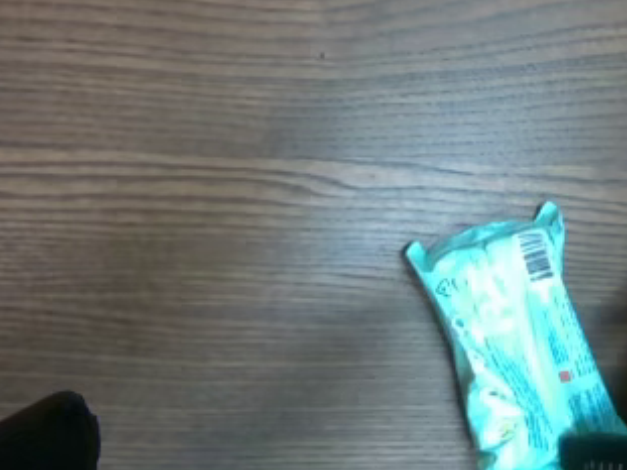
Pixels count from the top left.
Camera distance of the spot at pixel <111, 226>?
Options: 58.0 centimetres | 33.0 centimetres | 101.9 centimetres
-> 33.0 centimetres
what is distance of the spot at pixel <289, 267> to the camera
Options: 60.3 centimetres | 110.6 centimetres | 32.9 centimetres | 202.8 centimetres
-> 32.9 centimetres
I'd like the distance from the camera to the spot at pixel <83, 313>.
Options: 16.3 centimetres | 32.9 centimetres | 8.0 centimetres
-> 32.9 centimetres
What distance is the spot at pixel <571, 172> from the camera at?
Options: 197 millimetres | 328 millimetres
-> 328 millimetres
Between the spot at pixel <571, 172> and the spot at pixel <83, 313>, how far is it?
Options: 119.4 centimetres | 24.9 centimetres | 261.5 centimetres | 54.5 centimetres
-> 24.9 centimetres
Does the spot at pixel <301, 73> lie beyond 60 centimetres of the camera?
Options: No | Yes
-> No
